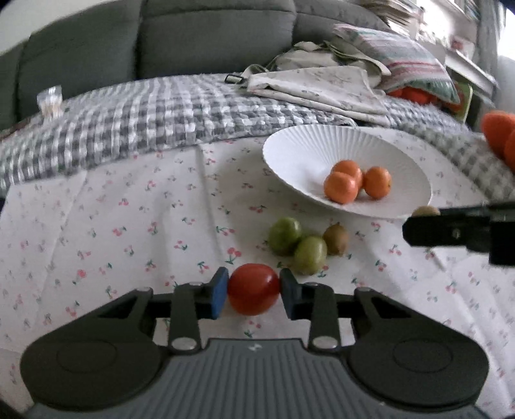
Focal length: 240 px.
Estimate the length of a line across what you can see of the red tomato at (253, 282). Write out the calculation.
Physical span ≈ 3.3 cm
Opposite edges: (253, 263), (253, 315)
Span in the image = 315 - 263 = 52 px
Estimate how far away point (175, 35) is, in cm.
64.0
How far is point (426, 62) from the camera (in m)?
0.48
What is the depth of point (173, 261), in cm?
19.9
